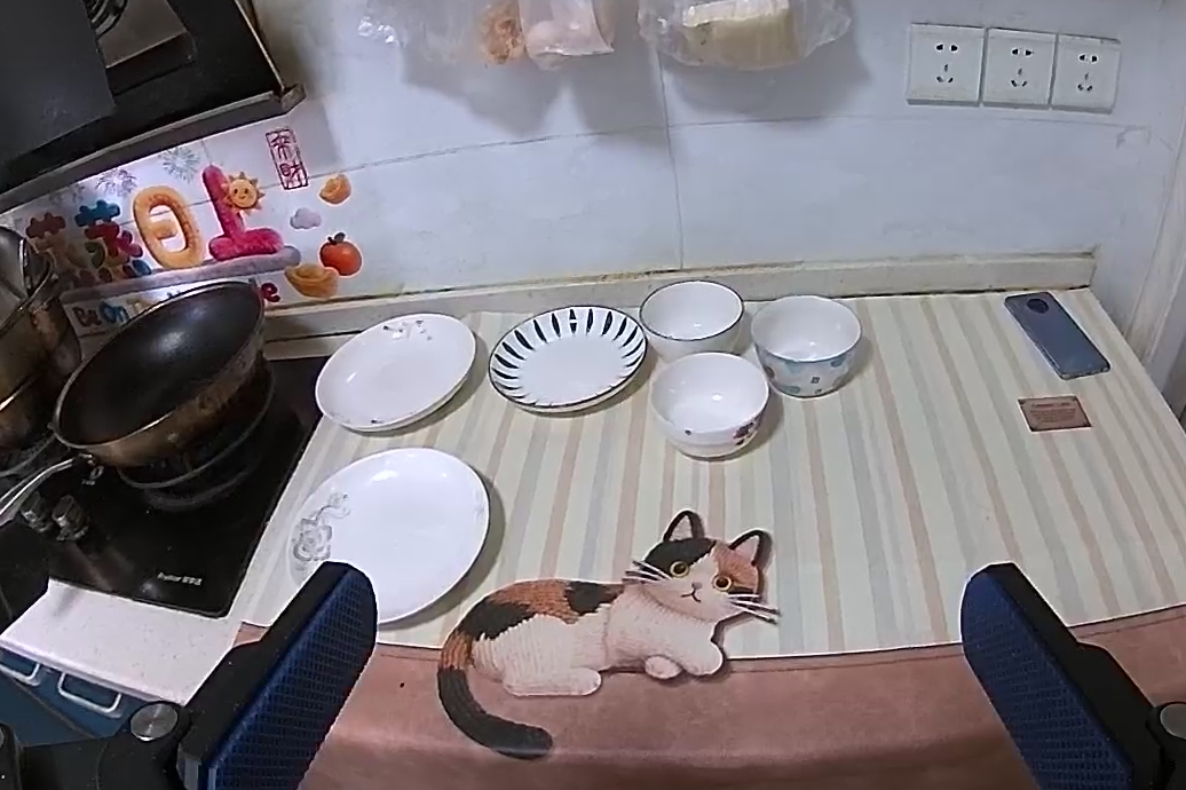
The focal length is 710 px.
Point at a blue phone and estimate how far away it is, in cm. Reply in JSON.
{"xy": [1038, 314], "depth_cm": 78.0}
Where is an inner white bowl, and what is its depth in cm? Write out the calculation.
Location: (803, 329)
Endpoints: (752, 329), (860, 329)
Size in the image = 860 - 752 = 108 px
Actual size ≈ 11.2 cm
Distance from the camera = focal length * actual size / size in the image = 710 * 11.2 / 108 = 73.6 cm
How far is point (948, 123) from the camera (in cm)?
70.7
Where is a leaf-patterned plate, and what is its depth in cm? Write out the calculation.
Location: (561, 360)
Endpoints: (489, 359), (643, 359)
Size in the image = 643 - 489 = 154 px
Actual size ≈ 17.5 cm
Distance from the camera = focal length * actual size / size in the image = 710 * 17.5 / 154 = 80.7 cm
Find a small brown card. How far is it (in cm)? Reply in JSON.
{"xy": [1058, 411], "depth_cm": 66.0}
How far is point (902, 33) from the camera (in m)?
0.644
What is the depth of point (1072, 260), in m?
0.802
